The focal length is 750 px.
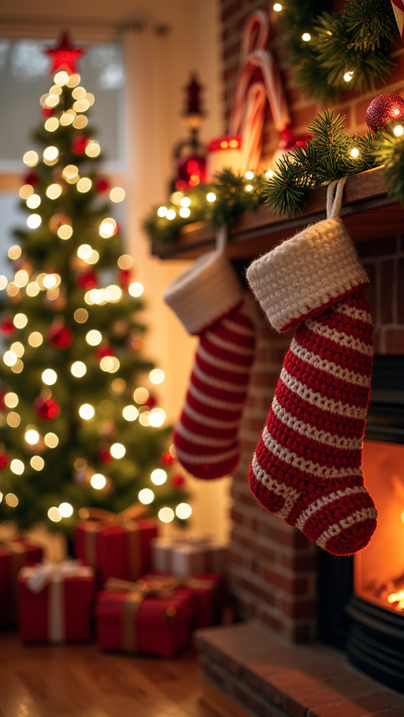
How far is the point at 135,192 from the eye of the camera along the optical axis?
341 centimetres

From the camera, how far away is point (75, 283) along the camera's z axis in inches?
115

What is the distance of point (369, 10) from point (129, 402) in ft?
6.00

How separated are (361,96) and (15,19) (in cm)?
220

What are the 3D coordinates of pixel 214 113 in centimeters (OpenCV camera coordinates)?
(5, -109, 335)

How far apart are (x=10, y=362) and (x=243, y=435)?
1.03 metres

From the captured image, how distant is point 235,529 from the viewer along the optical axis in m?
2.43

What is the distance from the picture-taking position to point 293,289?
53.4 inches

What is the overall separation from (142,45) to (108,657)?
2586 mm

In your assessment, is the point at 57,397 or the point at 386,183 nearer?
the point at 386,183

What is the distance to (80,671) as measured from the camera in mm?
2197

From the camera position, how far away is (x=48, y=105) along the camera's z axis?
9.40 ft

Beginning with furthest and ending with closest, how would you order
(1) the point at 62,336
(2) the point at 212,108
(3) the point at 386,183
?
(2) the point at 212,108 > (1) the point at 62,336 > (3) the point at 386,183

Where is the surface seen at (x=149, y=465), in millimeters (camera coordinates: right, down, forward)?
(-206, 419, 2924)

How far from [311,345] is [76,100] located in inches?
77.3

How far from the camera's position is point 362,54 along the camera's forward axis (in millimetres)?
1588

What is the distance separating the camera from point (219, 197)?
1.82 metres

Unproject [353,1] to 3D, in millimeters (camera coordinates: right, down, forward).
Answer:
(308, -729, 1532)

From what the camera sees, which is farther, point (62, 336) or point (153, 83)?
point (153, 83)

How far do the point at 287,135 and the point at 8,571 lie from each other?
1.69 meters

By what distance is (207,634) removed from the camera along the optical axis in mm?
2148

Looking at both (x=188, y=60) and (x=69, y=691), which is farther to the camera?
(x=188, y=60)

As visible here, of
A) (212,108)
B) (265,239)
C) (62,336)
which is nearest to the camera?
(265,239)
